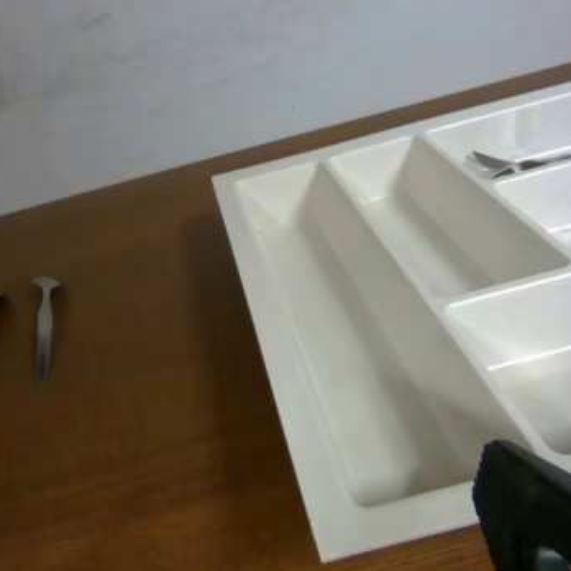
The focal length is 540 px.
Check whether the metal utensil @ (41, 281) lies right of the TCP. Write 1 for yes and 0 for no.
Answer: 0
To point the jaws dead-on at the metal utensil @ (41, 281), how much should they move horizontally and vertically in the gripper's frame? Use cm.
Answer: Left 16.8 cm, then down 13.6 cm.
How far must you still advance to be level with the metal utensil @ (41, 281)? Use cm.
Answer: 35.8 cm.
